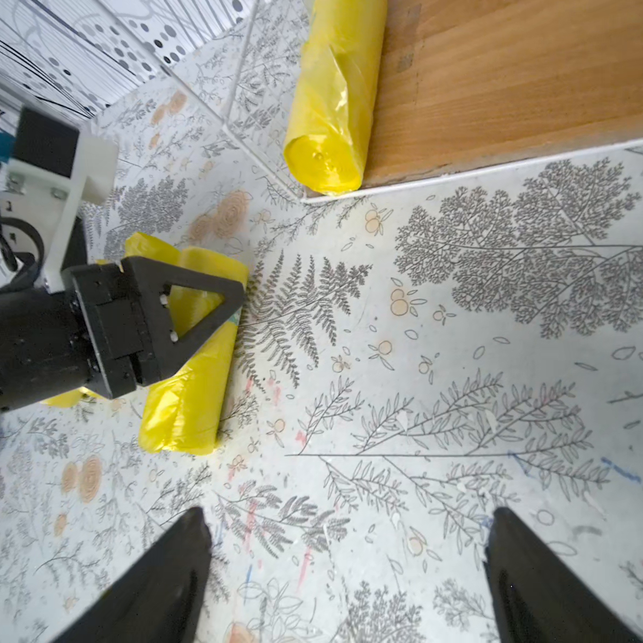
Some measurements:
[INFO] tool-frame move to the yellow roll located at (336, 90): left 0.8 cm, then up 10.6 cm, then forward 17.5 cm
